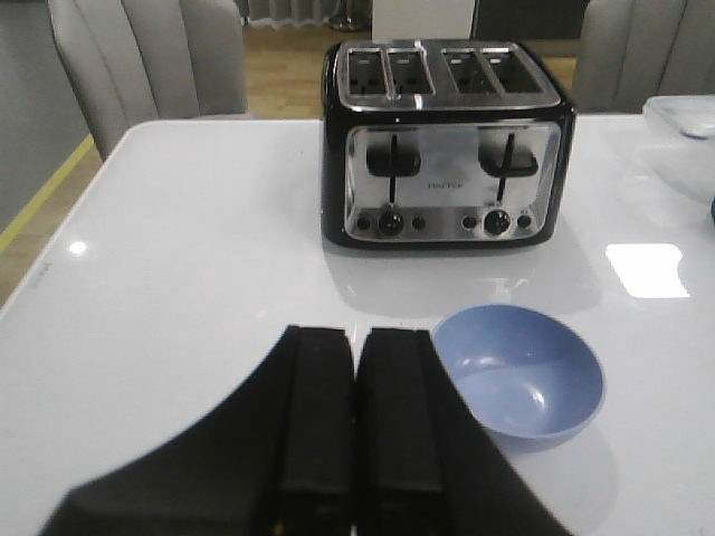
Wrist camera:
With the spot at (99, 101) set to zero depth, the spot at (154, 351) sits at -807 millimetres.
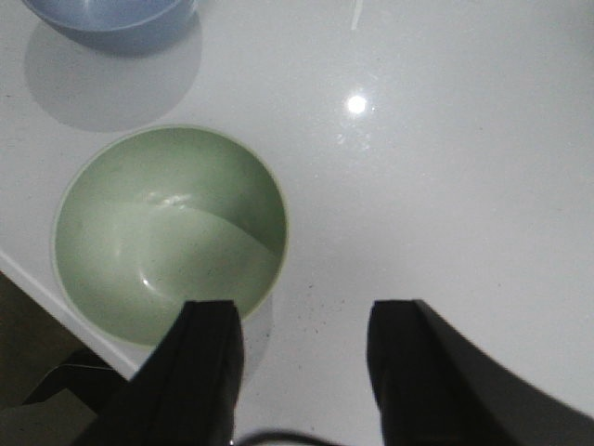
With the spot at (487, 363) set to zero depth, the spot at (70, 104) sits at 262 millimetres.
